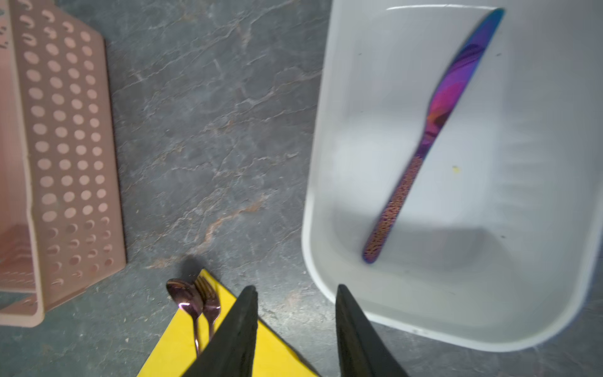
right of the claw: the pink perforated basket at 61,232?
no

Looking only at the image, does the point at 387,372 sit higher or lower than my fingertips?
lower

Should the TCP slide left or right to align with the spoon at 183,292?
left

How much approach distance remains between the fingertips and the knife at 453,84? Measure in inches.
5.1

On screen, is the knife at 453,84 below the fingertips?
no

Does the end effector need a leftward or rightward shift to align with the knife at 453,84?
right

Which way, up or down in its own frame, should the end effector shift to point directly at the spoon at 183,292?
down

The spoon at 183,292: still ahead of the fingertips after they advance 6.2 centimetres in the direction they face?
yes

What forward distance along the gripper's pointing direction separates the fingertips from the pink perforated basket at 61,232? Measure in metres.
0.098

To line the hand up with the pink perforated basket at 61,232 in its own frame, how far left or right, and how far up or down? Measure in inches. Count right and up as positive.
-8.7, -1.7

